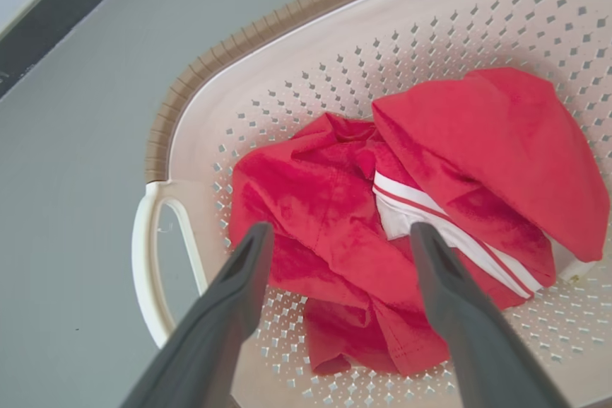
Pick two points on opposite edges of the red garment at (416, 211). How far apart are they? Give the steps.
Physical size ≈ 19.2 cm
Edge pixels: (292, 291), (569, 115)
Size in pixels = sqrt((569 - 292)^2 + (291 - 115)^2) = 328 px
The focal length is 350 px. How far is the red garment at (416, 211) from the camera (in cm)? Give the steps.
Depth = focal length * physical size / size in pixels = 350 * 19.2 / 328 = 20.5 cm
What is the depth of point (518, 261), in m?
0.197
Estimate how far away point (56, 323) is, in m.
0.347
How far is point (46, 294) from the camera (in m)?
0.350
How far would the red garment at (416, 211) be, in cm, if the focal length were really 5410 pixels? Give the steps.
Depth = focal length * physical size / size in pixels = 5410 * 19.2 / 328 = 316.7 cm
